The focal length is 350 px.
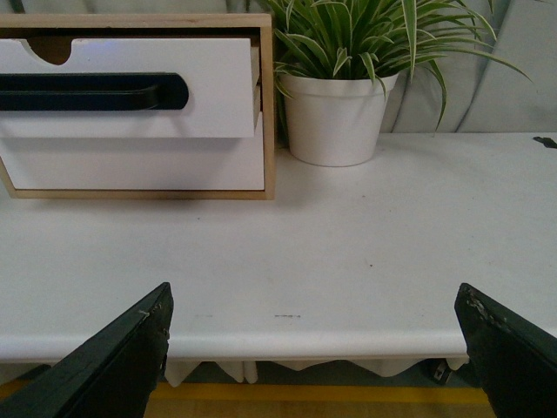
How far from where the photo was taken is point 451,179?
19.89 inches

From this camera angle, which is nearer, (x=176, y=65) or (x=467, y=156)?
(x=176, y=65)

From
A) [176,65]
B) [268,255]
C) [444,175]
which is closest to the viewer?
[176,65]

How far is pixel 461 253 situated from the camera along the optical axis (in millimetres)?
361

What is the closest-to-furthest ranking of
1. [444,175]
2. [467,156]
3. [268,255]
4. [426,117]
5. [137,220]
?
[268,255] → [137,220] → [444,175] → [467,156] → [426,117]

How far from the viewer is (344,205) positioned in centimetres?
44.4

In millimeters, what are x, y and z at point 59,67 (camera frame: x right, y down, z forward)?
(-180, -120, 282)

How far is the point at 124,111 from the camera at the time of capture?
0.966ft

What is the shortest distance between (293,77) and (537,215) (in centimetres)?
35.8

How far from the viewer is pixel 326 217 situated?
41.9cm

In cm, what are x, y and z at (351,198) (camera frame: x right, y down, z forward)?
(9.6, -1.9, 45.9)

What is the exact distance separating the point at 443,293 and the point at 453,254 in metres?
0.064

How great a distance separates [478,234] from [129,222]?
403mm

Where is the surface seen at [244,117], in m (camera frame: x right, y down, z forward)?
(-0.029, -0.082, 0.298)

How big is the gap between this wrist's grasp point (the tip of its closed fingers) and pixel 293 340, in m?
0.185

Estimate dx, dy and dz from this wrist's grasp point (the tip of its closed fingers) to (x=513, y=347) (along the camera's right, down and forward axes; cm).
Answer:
(4.5, 0.8, -2.2)

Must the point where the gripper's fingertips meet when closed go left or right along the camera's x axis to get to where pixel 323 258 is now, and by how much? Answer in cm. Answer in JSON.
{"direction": "right", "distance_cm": 3.8}

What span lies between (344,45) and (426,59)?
11.9cm

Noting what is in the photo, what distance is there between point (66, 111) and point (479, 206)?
0.472m

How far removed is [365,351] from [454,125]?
55.2 cm

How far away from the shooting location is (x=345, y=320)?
28.5 cm

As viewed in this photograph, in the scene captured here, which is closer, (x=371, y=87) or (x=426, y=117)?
(x=371, y=87)

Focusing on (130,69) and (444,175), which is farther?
(444,175)

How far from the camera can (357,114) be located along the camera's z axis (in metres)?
0.490

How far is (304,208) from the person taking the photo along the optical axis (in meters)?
0.436

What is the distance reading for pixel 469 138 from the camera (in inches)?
25.40

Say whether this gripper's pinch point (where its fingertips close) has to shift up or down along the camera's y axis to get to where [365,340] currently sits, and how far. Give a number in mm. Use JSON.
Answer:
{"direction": "down", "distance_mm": 77}
